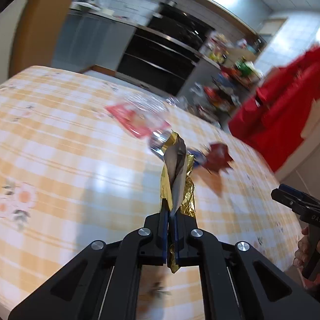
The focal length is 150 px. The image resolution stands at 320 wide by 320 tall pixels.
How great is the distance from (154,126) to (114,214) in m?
0.244

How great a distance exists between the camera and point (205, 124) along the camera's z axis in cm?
55.4

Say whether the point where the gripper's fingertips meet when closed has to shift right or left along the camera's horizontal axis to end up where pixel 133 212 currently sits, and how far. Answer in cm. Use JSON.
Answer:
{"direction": "left", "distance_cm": 4.4}

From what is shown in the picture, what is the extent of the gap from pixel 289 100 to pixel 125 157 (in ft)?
2.611

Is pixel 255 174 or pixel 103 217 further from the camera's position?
pixel 255 174

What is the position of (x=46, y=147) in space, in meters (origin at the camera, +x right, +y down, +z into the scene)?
(-0.180, -0.021, 0.189)

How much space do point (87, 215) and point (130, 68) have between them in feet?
6.566

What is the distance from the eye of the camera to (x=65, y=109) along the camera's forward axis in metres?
0.260

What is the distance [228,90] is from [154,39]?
1.087m

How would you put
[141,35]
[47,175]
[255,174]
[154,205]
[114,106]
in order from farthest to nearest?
[141,35] → [255,174] → [114,106] → [154,205] → [47,175]

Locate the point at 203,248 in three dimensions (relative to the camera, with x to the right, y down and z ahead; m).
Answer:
(0.020, 0.041, 0.059)

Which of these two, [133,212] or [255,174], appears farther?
[255,174]

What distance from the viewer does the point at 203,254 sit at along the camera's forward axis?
0.182ft

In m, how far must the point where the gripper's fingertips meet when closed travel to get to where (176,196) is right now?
0.031

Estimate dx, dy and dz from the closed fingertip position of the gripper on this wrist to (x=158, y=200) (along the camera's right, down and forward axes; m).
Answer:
(-0.011, 0.025, 0.097)

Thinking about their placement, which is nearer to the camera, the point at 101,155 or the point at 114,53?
the point at 101,155

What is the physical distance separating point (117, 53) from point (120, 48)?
0.083m

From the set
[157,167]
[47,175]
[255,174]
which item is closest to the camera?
[47,175]

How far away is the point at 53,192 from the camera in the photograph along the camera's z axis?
155mm

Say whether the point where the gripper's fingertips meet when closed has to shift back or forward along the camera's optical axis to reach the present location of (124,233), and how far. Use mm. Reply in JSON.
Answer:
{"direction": "forward", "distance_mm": 40}

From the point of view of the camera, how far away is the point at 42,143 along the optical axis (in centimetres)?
18.8

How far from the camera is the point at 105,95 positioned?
14.46 inches

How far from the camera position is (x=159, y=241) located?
6.9 centimetres

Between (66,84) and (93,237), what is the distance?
392mm

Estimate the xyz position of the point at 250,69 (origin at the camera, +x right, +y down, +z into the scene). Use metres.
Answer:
(0.815, -0.849, 1.024)

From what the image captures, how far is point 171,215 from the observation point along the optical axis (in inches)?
3.69

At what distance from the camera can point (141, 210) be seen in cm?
20.2
